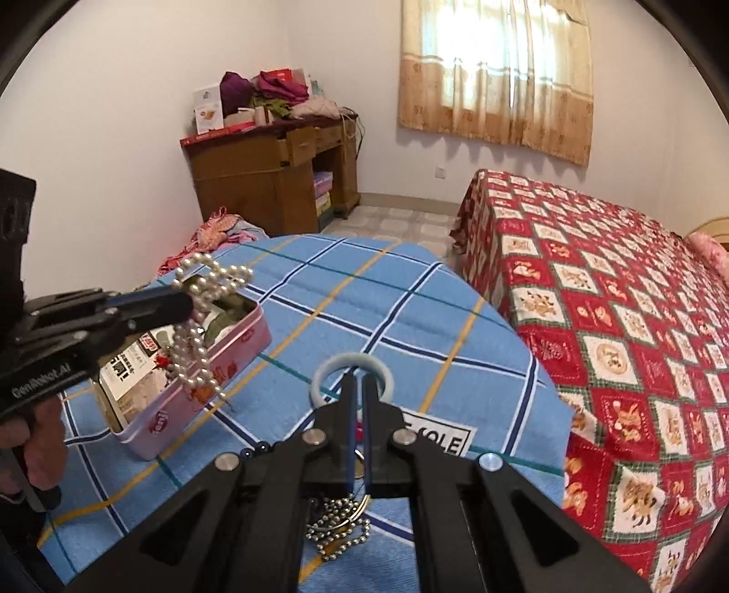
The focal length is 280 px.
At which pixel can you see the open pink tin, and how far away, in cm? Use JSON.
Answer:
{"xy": [219, 365], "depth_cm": 23.6}

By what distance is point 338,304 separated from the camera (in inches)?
12.92

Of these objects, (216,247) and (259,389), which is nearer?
(259,389)

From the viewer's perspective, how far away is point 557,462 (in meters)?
0.14

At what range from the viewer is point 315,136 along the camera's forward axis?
122.9 centimetres

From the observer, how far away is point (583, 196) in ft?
2.93

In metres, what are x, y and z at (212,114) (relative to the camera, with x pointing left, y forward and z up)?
(0.704, 0.978, 0.965)

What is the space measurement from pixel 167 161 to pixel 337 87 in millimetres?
1418

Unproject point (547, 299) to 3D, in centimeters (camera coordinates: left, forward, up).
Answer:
(-28.2, 34.0, 1.7)

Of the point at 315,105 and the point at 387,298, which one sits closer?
the point at 387,298

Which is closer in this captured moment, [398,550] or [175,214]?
[398,550]

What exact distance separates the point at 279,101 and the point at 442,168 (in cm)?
129.7

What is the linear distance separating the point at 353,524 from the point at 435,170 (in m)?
2.25

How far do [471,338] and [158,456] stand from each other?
32.4 cm

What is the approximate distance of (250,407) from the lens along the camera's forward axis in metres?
0.23

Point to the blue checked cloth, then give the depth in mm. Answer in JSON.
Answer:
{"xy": [410, 300], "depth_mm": 316}

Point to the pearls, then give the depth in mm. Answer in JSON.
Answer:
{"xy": [197, 340], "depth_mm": 144}

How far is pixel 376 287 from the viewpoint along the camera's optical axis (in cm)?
34.2

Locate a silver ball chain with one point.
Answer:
(337, 525)

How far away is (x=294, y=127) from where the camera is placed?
104.1 cm

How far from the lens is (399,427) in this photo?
87 millimetres

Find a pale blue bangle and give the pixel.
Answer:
[333,363]
